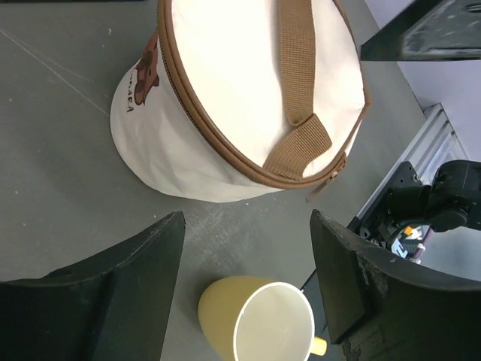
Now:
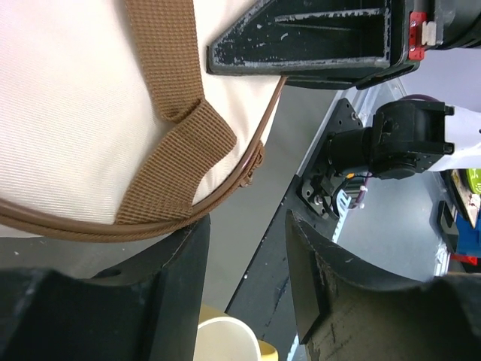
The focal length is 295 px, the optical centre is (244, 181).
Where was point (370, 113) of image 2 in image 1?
[432, 179]
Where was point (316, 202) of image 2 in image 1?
[372, 242]
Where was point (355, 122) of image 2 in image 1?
[416, 183]
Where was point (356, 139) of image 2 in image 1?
[415, 193]
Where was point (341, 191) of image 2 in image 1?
[397, 241]
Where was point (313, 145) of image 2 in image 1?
[374, 195]
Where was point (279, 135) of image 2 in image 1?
[345, 180]
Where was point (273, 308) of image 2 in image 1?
[322, 329]
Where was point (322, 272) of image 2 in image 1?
on the gripper
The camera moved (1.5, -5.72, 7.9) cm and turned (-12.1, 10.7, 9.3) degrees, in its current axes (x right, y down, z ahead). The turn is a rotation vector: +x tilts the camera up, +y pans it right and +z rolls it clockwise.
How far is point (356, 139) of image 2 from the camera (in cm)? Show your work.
Match in image 1: (415, 193)
Lens distortion: small
Without the rotation = (415, 193) rotated by (12.1, -10.7, -9.3) degrees = (346, 110)
Disparity in y = 110 - 139 = -29 px
Pixels from centre = 110 - 181 = -71 px
Depth = (focal length * move down - pixels from centre * move ahead) / disparity = (295 * (-5.72) - (-71) * 7.9) / (-29) = (-1687.4 - (-560.9)) / (-29) = -1126.5 / (-29) = 38.8 cm
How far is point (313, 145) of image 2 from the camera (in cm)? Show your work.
Match in image 1: (374, 195)
Lens distortion: small
Without the rotation = (374, 195) rotated by (12.1, -10.7, -9.3) degrees = (310, 117)
Disparity in y = 117 - 145 = -28 px
Pixels from centre = 117 - 181 = -64 px
Depth = (focal length * move down - pixels from centre * move ahead) / disparity = (295 * (-5.72) - (-64) * 7.9) / (-28) = (-1687.4 - (-505.6)) / (-28) = -1181.8 / (-28) = 42.2 cm
